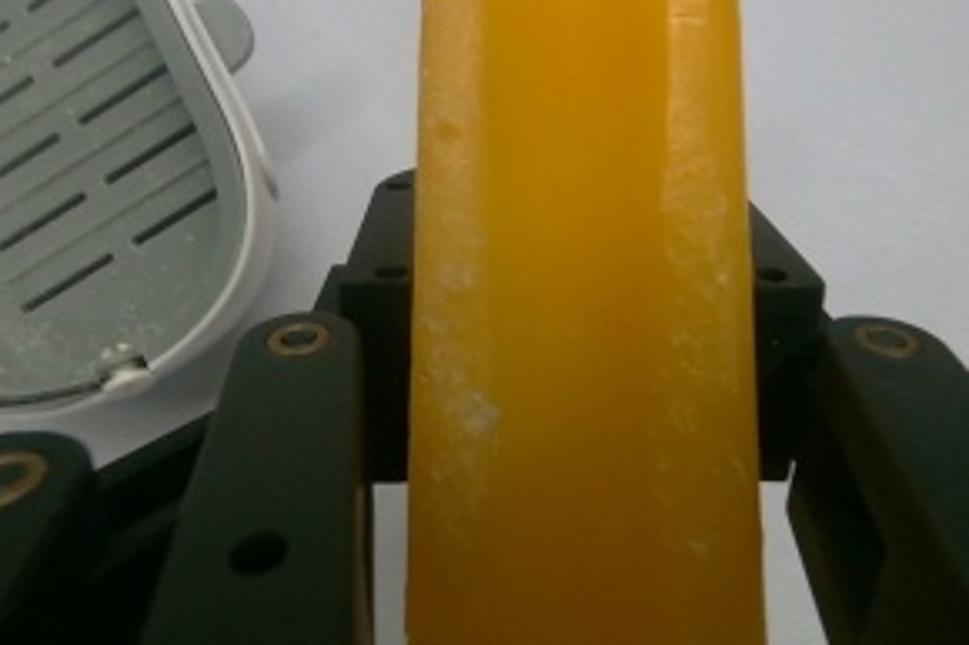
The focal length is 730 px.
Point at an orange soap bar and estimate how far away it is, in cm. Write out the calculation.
Pixel: (583, 245)
Edge pixels: (416, 243), (750, 243)
Size in pixels = 750 - 416 = 334 px
Real size ≈ 3.4 cm
Distance = focal length × real size / size in pixels = 730 × 3.4 / 334 = 7.4 cm
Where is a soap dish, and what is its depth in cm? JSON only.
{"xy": [15, 145], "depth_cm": 17.0}
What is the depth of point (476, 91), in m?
0.074
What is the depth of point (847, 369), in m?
0.072
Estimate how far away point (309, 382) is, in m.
0.070
